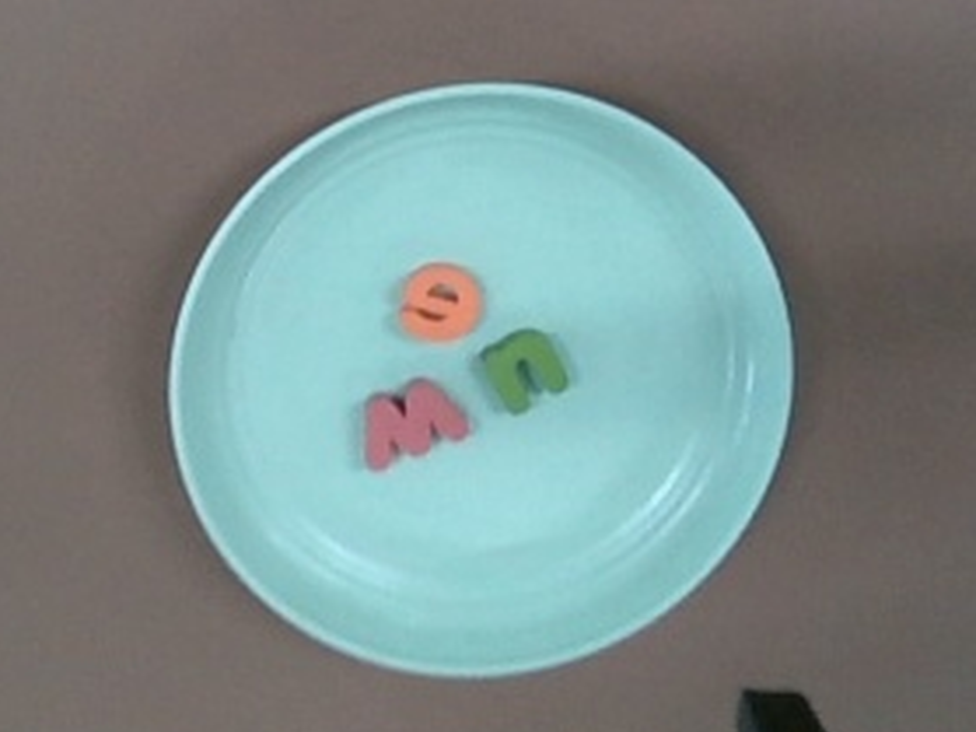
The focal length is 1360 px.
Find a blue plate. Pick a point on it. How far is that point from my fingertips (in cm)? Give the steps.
Where the fingertips would meet: pixel (349, 719), depth ≈ 16.4 cm
Blue plate: pixel (519, 544), depth ≈ 46.4 cm
Forward = object depth − fingertip depth = 46.4 − 16.4 = 30.0 cm
Right of the fingertips ≈ 3.8 cm
Down from the fingertips ≈ 4.9 cm
Total distance = √(forward² + right² + down²) = √(30.0² + 3.8² + 4.9²) = 30.6 cm
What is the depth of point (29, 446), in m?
0.449
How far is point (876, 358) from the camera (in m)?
0.459
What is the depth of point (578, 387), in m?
0.451
